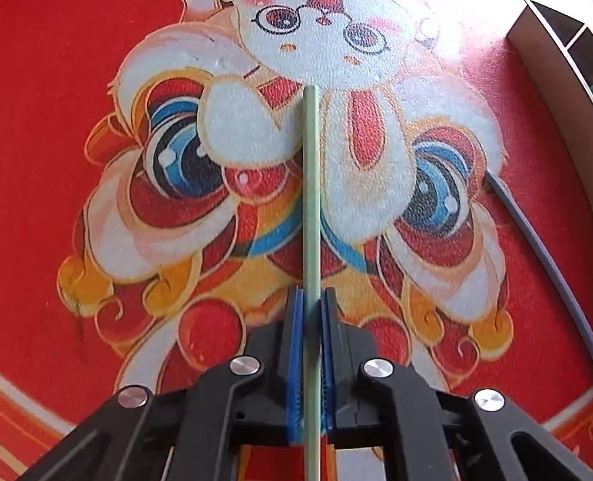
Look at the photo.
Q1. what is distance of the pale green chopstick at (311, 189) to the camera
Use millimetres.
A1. 145 mm

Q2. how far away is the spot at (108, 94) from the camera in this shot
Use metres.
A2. 0.151 m

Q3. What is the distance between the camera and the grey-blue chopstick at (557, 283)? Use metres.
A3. 0.150 m

